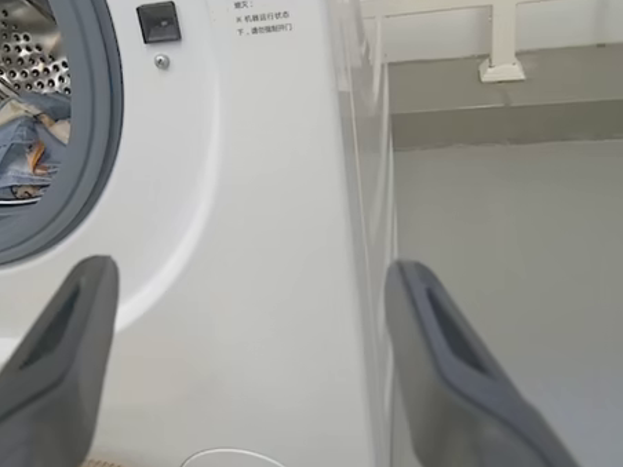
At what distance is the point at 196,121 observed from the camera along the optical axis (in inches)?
14.88

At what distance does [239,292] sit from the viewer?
1.386 ft

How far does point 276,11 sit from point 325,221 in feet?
0.399

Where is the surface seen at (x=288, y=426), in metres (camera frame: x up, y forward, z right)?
(-0.132, 0.482, -0.017)

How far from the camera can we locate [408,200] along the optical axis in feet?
3.284

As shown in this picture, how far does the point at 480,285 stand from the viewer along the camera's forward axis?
0.827 m

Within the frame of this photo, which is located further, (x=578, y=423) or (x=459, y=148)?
(x=459, y=148)

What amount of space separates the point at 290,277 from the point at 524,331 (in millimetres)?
432

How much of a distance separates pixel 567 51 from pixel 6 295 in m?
0.981

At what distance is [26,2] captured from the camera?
26.46 inches

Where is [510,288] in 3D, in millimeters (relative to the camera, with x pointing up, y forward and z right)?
(-61, 825, 227)

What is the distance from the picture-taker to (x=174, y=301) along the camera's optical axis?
43.4cm

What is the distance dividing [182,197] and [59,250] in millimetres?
107

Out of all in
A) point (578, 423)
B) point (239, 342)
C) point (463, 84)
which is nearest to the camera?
point (239, 342)

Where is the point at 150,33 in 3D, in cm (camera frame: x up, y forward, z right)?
(10.8, 35.1, -8.7)

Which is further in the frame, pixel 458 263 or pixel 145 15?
pixel 458 263

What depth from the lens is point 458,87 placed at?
106.4 centimetres

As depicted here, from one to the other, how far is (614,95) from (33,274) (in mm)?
921

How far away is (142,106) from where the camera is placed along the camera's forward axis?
1.240 feet

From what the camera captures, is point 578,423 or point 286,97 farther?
point 578,423

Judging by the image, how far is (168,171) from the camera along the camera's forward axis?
1.312 feet

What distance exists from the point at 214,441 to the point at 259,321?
123 millimetres

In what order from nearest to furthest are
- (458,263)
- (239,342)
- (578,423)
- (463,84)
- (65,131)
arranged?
(239,342) → (65,131) → (578,423) → (458,263) → (463,84)
